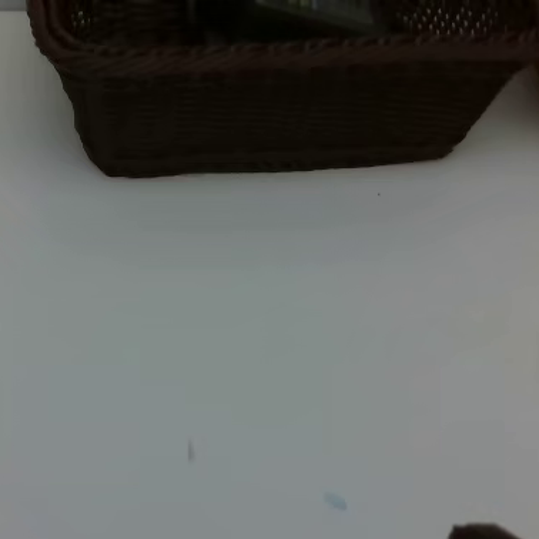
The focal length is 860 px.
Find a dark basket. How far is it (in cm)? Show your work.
Location: (283, 101)
Edge pixels: (63, 89), (502, 89)
Size in pixels = 502 − 63 = 439 px
Actual size ≈ 25.4 cm
Distance from the camera = focal length × actual size ÷ size in pixels = 860 × 25.4 ÷ 439 = 49.8 cm
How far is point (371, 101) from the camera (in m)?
0.50
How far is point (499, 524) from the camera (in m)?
0.41
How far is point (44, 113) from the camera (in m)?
0.56
